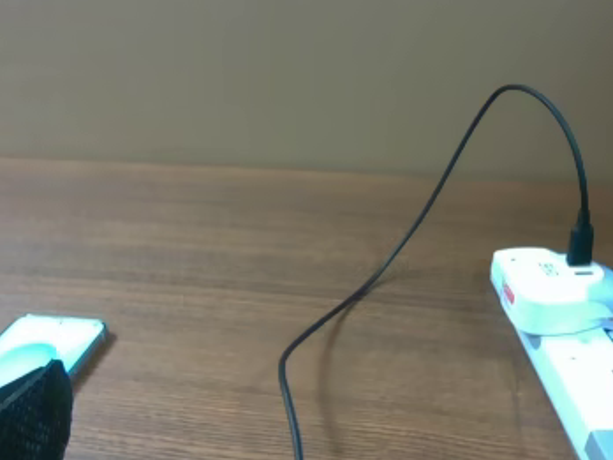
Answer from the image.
- With respect to the gripper, is the phone at <41, 339> located on the left or on the right? Reply in plain English.
- The side of the gripper that the phone at <41, 339> is on is the left.
- The white adapter at <561, 300>: left or right of the hand? Reply in plain English.
- Aligning the TCP with the white adapter at <561, 300> requires a shift to the right.
- How far does the arm still need to advance before the fingertips are even with the white adapter at <561, 300> in meters? Reply in plain English.
- The forward offset of the white adapter at <561, 300> from the gripper's fingertips along the approach axis is 0.215 m.
